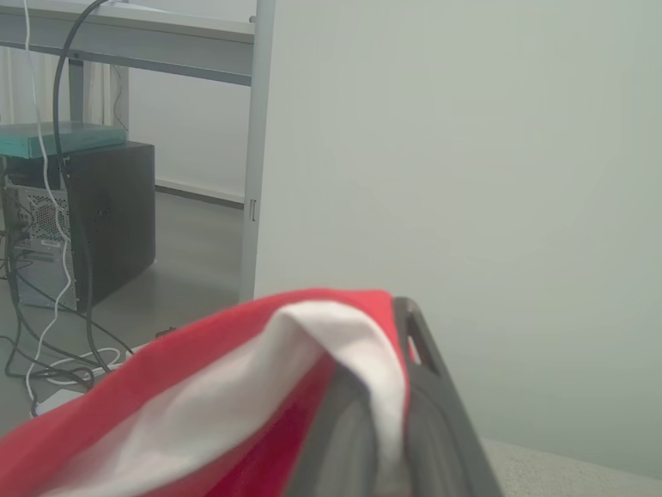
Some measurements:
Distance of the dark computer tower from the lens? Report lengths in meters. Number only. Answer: 1.22
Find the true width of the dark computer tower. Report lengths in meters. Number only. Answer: 0.46
